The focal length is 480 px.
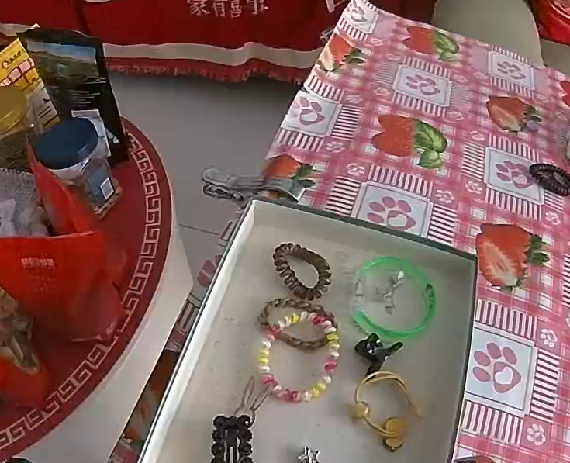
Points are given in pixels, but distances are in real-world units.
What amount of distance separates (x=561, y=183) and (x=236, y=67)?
3.370 feet

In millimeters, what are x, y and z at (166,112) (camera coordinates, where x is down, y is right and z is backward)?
(-359, -339, -1356)

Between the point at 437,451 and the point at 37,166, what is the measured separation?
535mm

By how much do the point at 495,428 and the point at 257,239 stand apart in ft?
0.878

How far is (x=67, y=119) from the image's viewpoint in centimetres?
69.6

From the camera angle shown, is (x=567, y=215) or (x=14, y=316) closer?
(x=567, y=215)

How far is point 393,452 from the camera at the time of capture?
325 mm

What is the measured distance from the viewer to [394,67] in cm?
63.0

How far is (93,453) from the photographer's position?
622 mm

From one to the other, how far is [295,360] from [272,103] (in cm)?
111.4

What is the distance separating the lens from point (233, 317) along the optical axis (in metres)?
0.391

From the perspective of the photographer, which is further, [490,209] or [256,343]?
[490,209]

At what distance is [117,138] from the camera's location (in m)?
0.749

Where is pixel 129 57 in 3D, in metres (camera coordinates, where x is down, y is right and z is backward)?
(-0.565, -0.465, -1.381)

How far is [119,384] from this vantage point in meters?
0.594

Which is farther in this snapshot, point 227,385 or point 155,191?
point 155,191

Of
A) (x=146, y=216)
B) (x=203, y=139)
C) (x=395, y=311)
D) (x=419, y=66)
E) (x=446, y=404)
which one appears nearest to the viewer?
(x=446, y=404)

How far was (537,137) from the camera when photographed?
1.837 feet

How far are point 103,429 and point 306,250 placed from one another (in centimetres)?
42.9

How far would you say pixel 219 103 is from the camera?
4.520ft

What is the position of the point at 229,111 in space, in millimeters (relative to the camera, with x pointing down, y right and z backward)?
(-353, -155, -1356)

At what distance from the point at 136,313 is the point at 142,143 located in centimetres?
34.2

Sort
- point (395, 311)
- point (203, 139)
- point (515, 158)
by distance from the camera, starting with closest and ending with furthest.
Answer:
point (395, 311) < point (515, 158) < point (203, 139)
